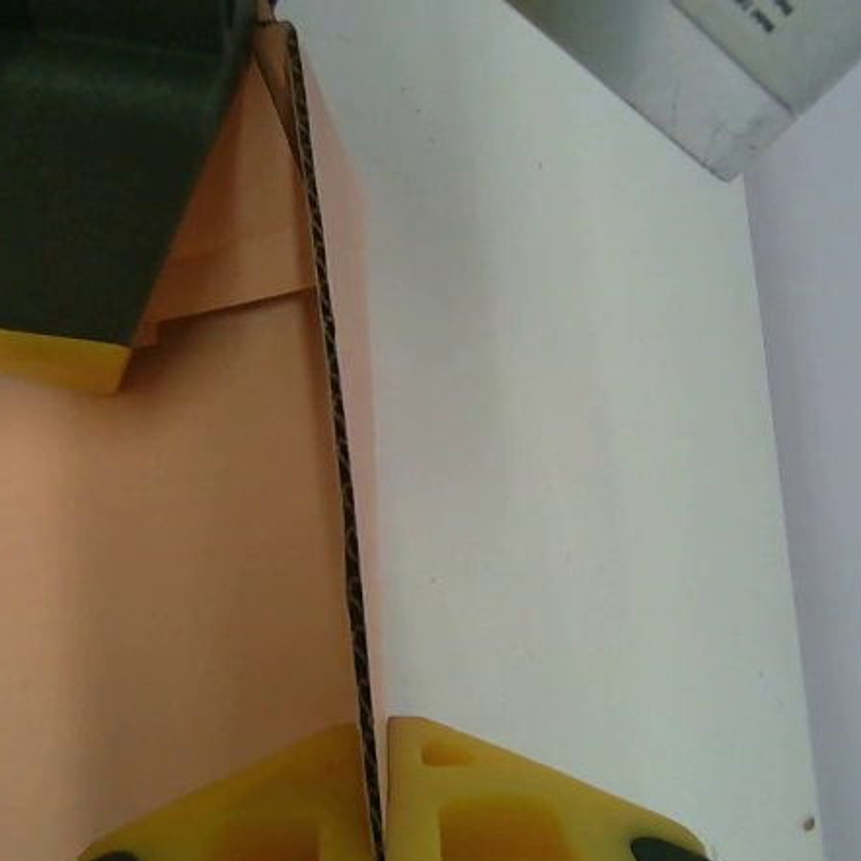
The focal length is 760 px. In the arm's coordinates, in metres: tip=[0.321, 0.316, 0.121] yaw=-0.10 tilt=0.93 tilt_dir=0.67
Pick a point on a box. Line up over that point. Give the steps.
Box: pixel (32, 608)
Where the gripper would land: (246, 726)
Error right in the image ≈ -0.021 m
Error up in the image ≈ 0.017 m
Image right, in the arm's axes = (cos(yaw), sin(yaw)) = (cos(-0.10), sin(-0.10)) = (0.995, -0.100)
Image up, in the arm's axes = (-sin(yaw), cos(yaw)) = (0.100, 0.995)
Move = error right × image right + error up × image up = -0.021 × (0.995, -0.100) + 0.017 × (0.100, 0.995) = (-0.019, 0.019) m
Target = tip + move = (0.321, 0.316) + (-0.019, 0.019) = (0.302, 0.335) m
Length of the move = √((-0.019)² + 0.019²) = 0.027 m
Lined up already (within 0.02 m)? 0.027 ≥ 0.02, so no
